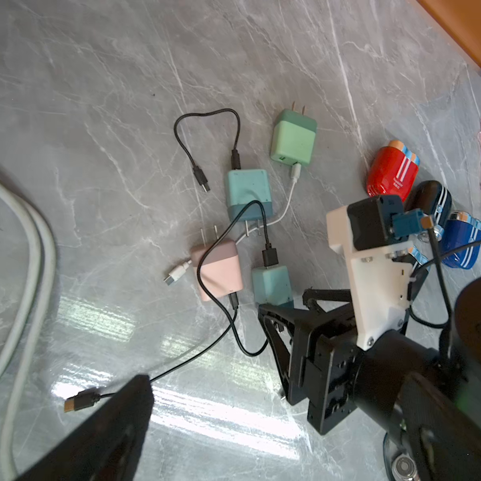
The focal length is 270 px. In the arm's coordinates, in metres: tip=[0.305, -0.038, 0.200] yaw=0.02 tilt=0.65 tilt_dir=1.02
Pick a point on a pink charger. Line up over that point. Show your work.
Pink charger: pixel (219, 273)
Going straight down, the gripper lands at: (208, 303)
Offset right in the picture ≈ 0.006 m
Offset up in the picture ≈ 0.029 m
Picture right, in the arm's axes = (cos(yaw), sin(yaw)) = (cos(0.02), sin(0.02)) = (1.000, 0.020)
Picture up, in the arm's axes = (-sin(yaw), cos(yaw)) = (-0.020, 1.000)
Move = offset right × picture right + offset up × picture up = 0.006 × (1.000, 0.020) + 0.029 × (-0.020, 1.000) = (0.005, 0.029) m
New position = tip + move = (0.305, -0.038) + (0.005, 0.029) = (0.310, -0.009) m
Length of the move = √(0.005² + 0.029²) = 0.029 m
Lined up to begin with (within 0.02 m)? 0.029 ≥ 0.02, so no
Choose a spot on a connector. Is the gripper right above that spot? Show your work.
Connector: pixel (85, 398)
Going straight down, the gripper lands at: (208, 303)
Offset right in the picture ≈ -0.099 m
Offset up in the picture ≈ -0.067 m
Picture right, in the arm's axes = (cos(yaw), sin(yaw)) = (cos(0.02), sin(0.02)) = (1.000, 0.020)
Picture up, in the arm's axes = (-sin(yaw), cos(yaw)) = (-0.020, 1.000)
Move = offset right × picture right + offset up × picture up = -0.099 × (1.000, 0.020) + (-0.067) × (-0.020, 1.000) = (-0.098, -0.069) m
New position = tip + move = (0.305, -0.038) + (-0.098, -0.069) = (0.207, -0.107) m
Length of the move = √((-0.098)² + (-0.069)²) = 0.120 m
Lined up (within 0.02 m)? 0.120 ≥ 0.02, so no
